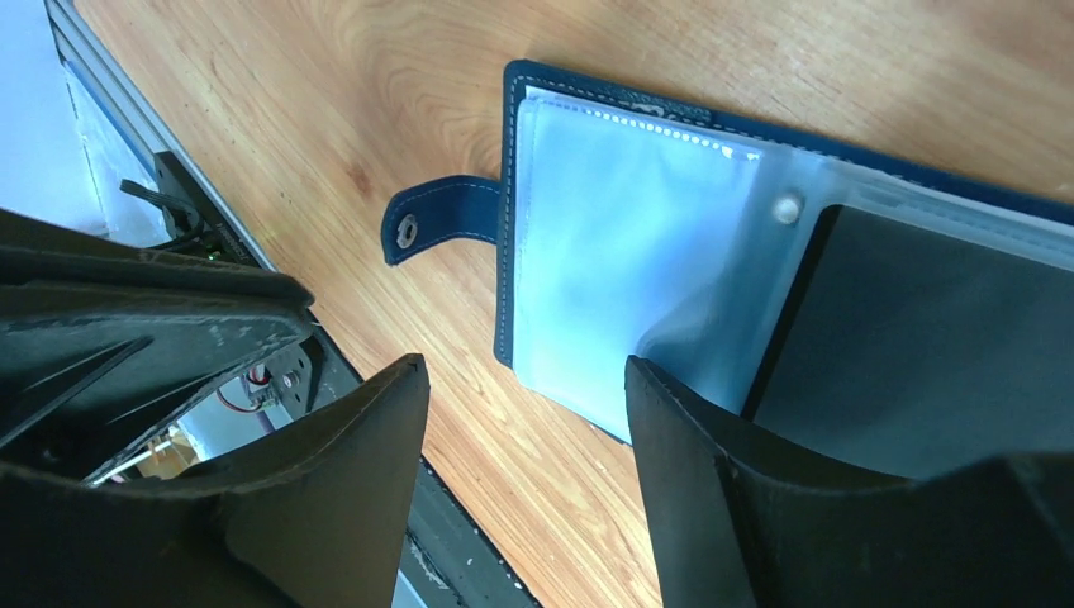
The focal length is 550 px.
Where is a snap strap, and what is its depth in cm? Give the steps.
Position in the image: (437, 218)
Edges: (433, 180), (446, 241)
Size in the image = sqrt((446 - 433)**2 + (241 - 180)**2) = 62 px
Actual size ~ 1.9 cm
Distance = focal length * actual size / size in the image = 550 * 1.9 / 62 = 16.9 cm
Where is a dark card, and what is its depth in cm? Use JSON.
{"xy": [925, 342], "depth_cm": 9.6}
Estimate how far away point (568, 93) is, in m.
0.13
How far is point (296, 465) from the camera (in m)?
0.07
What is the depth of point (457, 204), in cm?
16.8
